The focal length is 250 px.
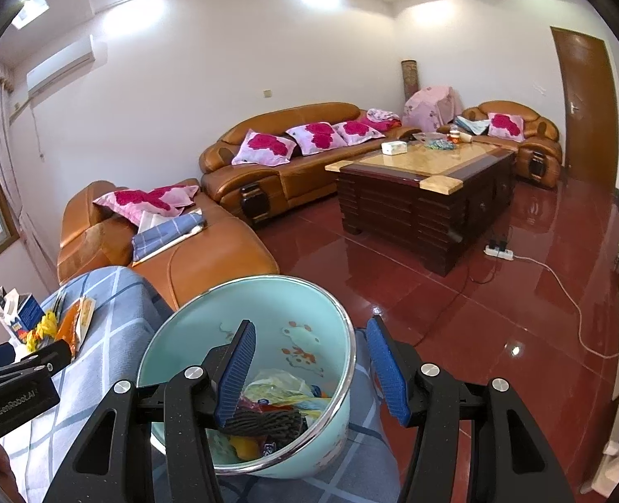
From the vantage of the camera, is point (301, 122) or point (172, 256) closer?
point (172, 256)

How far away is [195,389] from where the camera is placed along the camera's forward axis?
0.068m

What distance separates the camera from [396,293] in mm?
1069

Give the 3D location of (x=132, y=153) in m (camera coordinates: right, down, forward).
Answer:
(-1.715, -0.967, 1.902)

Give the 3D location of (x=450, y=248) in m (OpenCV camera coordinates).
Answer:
(0.634, -0.016, 1.019)

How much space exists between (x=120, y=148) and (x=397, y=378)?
2.748 m

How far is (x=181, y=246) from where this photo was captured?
964 millimetres

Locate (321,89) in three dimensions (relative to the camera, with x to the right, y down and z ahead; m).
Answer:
(0.157, -2.057, 2.772)

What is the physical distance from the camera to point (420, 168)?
1.082 m

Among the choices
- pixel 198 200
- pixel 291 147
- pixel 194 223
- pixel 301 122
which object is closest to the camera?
pixel 194 223

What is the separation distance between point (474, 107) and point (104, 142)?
172.30 inches

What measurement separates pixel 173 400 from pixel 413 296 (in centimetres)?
109.2

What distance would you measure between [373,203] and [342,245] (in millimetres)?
338

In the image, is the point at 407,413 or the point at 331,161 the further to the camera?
the point at 331,161

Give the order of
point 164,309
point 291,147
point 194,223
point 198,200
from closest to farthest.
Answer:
1. point 164,309
2. point 194,223
3. point 198,200
4. point 291,147

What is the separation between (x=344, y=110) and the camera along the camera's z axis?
2.655 meters

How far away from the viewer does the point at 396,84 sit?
3.390 meters

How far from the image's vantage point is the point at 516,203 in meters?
1.495

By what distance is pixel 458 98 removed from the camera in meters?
2.874

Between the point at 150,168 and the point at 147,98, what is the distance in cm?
74.1

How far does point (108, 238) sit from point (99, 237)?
0.049m

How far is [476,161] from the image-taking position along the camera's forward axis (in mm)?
1111

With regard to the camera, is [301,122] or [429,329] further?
[301,122]
